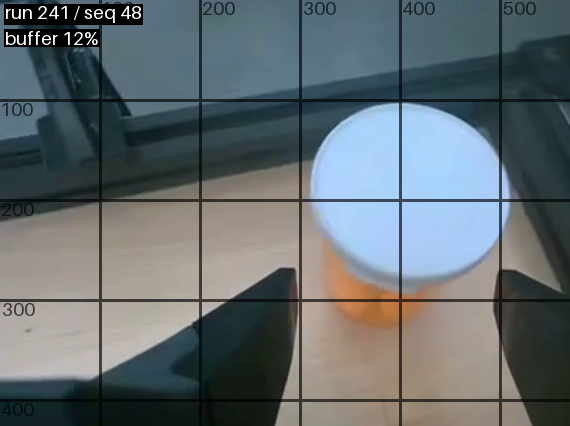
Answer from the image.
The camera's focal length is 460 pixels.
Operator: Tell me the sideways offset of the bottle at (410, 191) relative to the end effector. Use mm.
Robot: My estimate is 2 millimeters to the right.
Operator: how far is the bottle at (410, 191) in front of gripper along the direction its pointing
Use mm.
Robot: Still 5 millimeters.
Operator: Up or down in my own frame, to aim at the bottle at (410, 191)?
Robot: Up in the wrist-cam view.
